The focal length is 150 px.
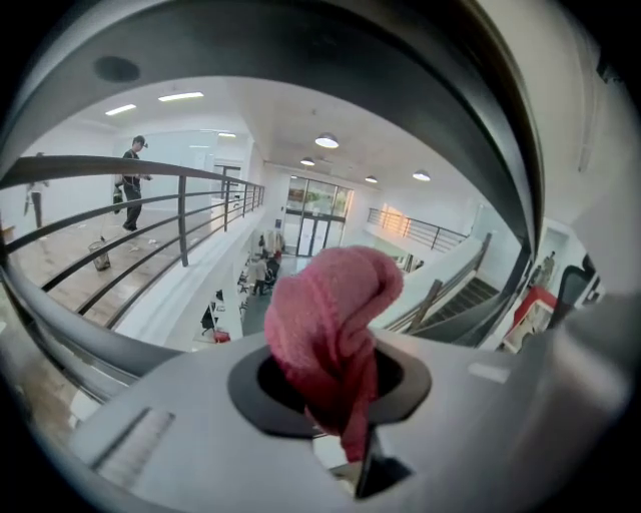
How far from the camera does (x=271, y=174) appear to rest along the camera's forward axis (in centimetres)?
645.0

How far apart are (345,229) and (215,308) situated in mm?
7254

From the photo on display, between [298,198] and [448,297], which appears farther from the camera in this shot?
[298,198]

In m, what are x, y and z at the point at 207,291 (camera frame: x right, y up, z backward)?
(-1.095, -0.392, -1.206)

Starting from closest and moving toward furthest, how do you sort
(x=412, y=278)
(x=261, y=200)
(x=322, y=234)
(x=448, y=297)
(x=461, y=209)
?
(x=412, y=278) < (x=448, y=297) < (x=461, y=209) < (x=261, y=200) < (x=322, y=234)

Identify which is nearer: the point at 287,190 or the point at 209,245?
the point at 209,245

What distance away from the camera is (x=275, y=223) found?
7.344 m

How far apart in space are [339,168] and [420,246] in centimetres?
443.5

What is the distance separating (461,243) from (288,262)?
7159 millimetres

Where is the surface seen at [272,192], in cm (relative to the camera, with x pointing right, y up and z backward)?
(-239.3, 274.7, -677.6)

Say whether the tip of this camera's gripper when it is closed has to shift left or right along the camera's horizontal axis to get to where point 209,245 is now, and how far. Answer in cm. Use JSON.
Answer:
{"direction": "left", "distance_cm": 143.9}

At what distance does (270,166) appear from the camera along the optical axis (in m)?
6.299

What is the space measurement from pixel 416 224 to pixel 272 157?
266.76 inches

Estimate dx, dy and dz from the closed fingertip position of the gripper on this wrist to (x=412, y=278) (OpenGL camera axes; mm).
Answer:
(1545, -435, -2268)

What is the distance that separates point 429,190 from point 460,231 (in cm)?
211.4

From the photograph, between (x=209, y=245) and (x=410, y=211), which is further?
(x=410, y=211)

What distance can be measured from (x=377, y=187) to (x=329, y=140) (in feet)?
18.806

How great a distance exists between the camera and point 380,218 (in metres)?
7.621

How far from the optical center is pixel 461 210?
12.470 ft

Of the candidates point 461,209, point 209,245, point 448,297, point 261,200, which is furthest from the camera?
point 261,200

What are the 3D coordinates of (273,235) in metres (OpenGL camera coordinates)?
(-2.427, 0.702, -7.250)

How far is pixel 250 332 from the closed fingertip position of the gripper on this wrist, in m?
4.349

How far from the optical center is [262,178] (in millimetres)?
6378

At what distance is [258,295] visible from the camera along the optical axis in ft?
15.878

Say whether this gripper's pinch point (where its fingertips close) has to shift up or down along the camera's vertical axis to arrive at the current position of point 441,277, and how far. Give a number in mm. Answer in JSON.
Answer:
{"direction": "down", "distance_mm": 522}

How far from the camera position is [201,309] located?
1093mm

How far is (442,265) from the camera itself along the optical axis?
255.9 centimetres
